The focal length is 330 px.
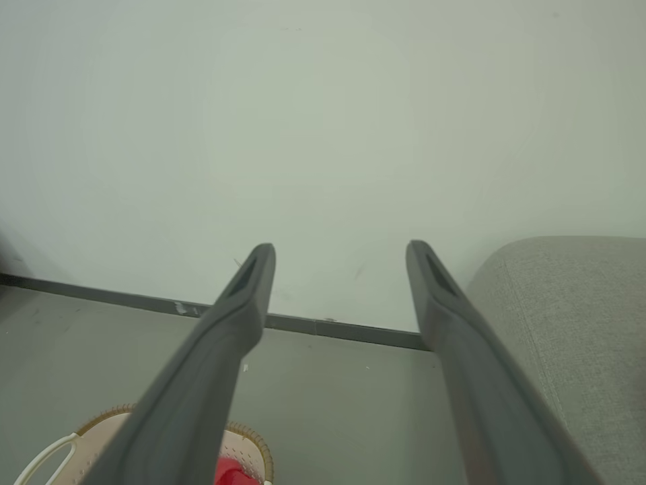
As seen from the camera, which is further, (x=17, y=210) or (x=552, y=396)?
(x=17, y=210)

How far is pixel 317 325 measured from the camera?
75.7 centimetres

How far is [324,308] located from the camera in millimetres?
729

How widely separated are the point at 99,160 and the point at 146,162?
0.393ft

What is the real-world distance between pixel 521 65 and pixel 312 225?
39.0 cm

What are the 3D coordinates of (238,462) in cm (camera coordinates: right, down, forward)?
(-11.8, 30.8, 46.3)

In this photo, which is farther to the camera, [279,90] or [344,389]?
[344,389]

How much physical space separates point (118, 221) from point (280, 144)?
0.459 metres

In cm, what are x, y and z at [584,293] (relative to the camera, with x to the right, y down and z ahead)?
(25.8, 5.0, 32.4)

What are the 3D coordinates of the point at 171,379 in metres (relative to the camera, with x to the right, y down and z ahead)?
(-0.030, 0.027, 0.066)

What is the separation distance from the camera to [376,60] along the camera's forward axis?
0.448m

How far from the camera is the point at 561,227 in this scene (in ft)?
1.620

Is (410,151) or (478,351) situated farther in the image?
(410,151)

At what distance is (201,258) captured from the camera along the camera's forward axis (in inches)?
29.40

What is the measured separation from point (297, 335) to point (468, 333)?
0.742 metres

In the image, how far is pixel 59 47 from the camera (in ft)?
1.856

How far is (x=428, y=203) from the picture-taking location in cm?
53.5

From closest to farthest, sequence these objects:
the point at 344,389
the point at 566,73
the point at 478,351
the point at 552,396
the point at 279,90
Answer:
the point at 478,351 < the point at 552,396 < the point at 566,73 < the point at 279,90 < the point at 344,389

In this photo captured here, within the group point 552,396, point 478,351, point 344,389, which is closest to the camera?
point 478,351

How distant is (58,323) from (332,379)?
2.467 ft

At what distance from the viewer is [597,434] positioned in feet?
0.732

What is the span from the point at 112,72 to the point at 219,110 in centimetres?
20.9

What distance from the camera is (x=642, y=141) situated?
0.409 m
